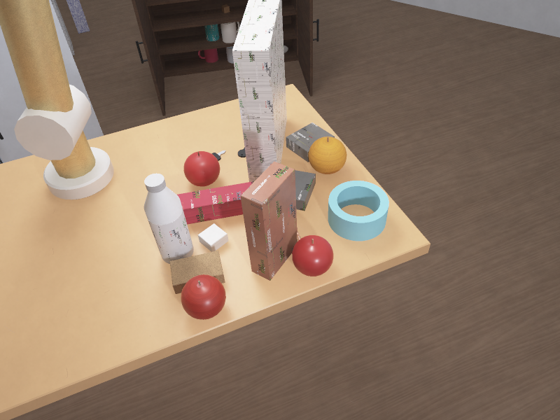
| farther from camera (the bottle at (166, 220) vs the box at (305, 139)) | The box. |
| depth of the point at (337, 350) | 1.51 m. |
| real distance the box at (305, 139) to the point at (211, 344) | 0.85 m. |
| the point at (152, 341) distance from lens | 0.72 m. |
| farther one between the point at (211, 344) and the point at (159, 58) | The point at (159, 58). |
| distance from camera to the point at (311, 350) | 1.51 m. |
| farther item, the point at (435, 237) vs the point at (273, 65) | The point at (435, 237). |
| point-to-point distance the bottle at (166, 220)–the point at (311, 350) | 0.93 m. |
